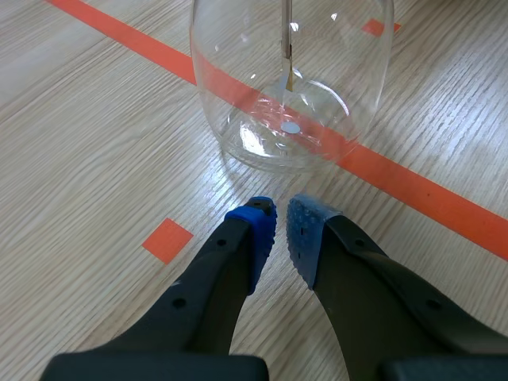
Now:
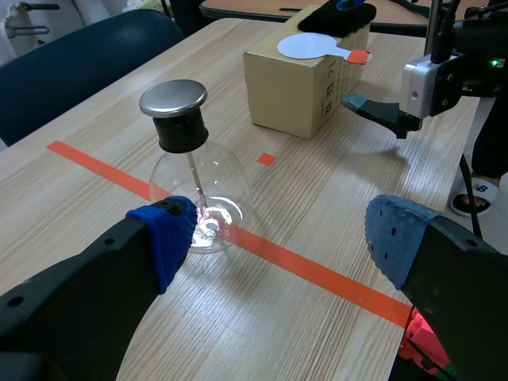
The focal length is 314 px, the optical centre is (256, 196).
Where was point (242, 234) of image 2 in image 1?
[346, 147]
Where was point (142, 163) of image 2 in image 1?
[174, 24]
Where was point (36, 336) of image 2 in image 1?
on the gripper
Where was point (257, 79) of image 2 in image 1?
out of view
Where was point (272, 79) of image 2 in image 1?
out of view
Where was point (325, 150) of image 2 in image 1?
[493, 17]
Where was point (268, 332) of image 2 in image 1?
hidden
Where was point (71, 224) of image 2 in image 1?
[61, 106]
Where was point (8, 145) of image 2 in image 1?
out of view
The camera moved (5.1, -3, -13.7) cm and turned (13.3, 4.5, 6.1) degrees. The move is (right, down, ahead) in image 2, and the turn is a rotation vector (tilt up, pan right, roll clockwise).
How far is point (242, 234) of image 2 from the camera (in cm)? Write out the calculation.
In image 1: (346, 147)
Lens distortion: small
Without the rotation = (346, 147) rotated by (-13.3, -4.5, -6.1) degrees = (317, 213)
Shift in x = 317 - 242 = 75 px
Pixels from centre = 317 - 256 = 61 px
Depth = (focal length * move right - pixels from centre * move ahead) / shift = (314 * 5.1 - 61 * (-13.7)) / 75 = (1601.4 - (-835.7)) / 75 = 2437.1 / 75 = 32.5 cm
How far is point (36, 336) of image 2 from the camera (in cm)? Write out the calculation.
In image 1: it moves with the camera, so can't triangulate
Depth by eye: about 6.1 cm
